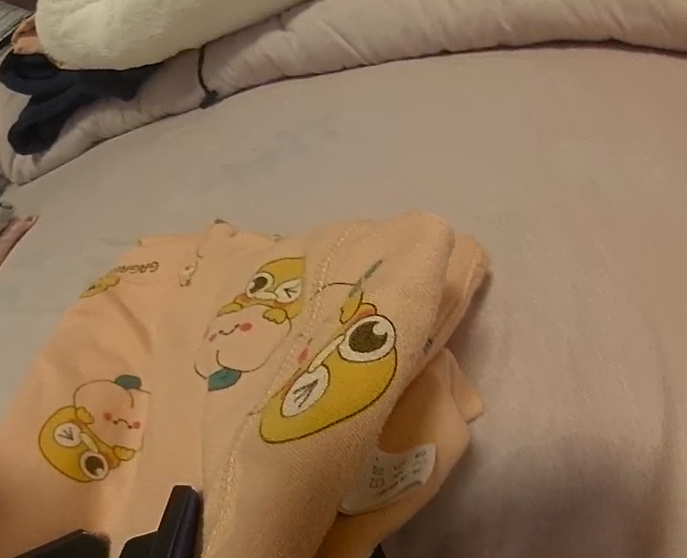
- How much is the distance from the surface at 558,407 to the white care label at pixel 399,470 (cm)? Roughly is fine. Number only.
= 5
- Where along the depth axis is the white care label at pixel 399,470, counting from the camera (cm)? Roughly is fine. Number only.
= 10
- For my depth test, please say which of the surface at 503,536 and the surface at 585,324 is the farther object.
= surface at 585,324
